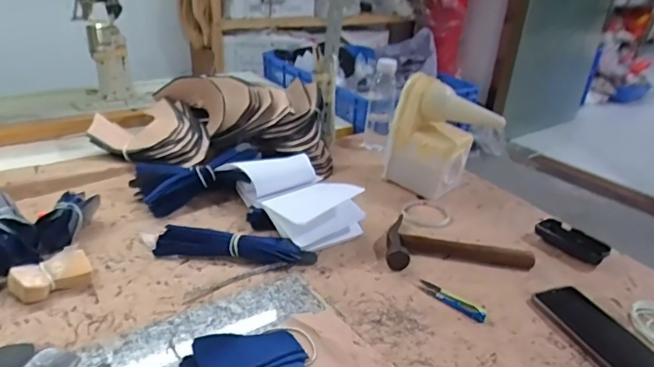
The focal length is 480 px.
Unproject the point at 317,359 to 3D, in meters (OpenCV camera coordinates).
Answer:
(-0.010, 0.186, 0.502)

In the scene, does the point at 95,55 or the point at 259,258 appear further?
the point at 95,55

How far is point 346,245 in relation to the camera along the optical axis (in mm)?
747

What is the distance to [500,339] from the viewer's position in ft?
1.930

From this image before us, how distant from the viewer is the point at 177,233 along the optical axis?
2.247 feet

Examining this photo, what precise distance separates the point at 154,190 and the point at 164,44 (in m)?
1.815

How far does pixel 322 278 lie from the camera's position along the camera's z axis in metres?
0.658

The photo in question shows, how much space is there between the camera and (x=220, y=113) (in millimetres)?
908

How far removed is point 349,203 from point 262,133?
25.4cm

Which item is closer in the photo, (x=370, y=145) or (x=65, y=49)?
(x=370, y=145)

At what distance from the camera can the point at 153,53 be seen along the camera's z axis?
2.389 metres

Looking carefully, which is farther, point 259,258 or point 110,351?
point 259,258

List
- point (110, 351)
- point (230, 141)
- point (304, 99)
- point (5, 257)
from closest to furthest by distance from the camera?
point (110, 351), point (5, 257), point (230, 141), point (304, 99)

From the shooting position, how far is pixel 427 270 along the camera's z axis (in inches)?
27.28

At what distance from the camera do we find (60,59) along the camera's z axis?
2.022 metres

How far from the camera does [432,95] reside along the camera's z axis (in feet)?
2.795

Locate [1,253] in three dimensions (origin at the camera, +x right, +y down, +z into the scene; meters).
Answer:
(-0.406, 0.087, 0.595)

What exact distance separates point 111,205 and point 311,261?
34.8 cm

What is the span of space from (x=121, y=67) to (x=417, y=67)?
833mm

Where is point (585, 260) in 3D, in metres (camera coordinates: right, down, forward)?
(0.405, 0.120, 0.745)

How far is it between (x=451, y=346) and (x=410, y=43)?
1.174 metres

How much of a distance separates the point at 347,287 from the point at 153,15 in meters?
2.123

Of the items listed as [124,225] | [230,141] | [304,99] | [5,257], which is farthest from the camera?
[304,99]
